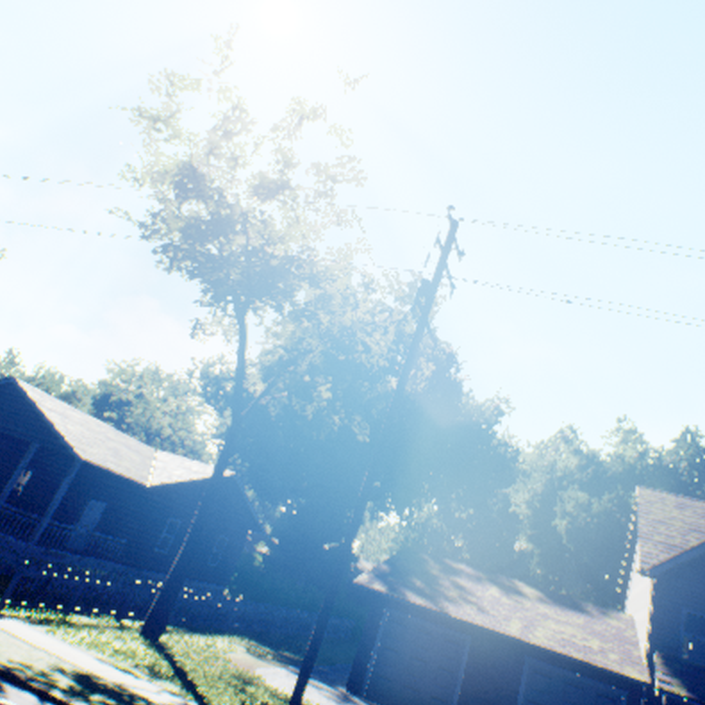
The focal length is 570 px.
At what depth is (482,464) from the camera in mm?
54151

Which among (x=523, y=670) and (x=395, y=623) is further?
(x=395, y=623)

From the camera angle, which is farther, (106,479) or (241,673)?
(106,479)

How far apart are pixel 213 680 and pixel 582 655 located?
11930 mm

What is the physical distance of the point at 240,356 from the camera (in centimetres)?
2394

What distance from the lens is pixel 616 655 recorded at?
20.1 m

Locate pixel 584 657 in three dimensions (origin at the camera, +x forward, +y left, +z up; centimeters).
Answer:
(1952, -799, -1025)

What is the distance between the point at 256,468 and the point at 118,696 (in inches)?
1381

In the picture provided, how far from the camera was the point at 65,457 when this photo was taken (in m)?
30.5

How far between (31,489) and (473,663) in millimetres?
22871

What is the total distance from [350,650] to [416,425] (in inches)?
849

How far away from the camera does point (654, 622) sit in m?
20.2

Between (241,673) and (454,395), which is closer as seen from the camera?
(241,673)

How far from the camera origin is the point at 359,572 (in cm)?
5677

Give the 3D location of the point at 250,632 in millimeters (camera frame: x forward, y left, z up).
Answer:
(29750, 4537, -13332)

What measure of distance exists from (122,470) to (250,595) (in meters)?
23.2

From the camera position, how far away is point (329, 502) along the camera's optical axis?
164 ft

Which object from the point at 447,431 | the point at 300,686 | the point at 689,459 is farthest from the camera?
the point at 689,459

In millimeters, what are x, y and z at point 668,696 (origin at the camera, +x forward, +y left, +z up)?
(18127, -10145, -10875)

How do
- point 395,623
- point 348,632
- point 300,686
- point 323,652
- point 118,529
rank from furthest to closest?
point 348,632
point 323,652
point 118,529
point 395,623
point 300,686

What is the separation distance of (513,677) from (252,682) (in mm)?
9233

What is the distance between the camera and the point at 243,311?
75.3 feet

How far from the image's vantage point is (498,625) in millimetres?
21026
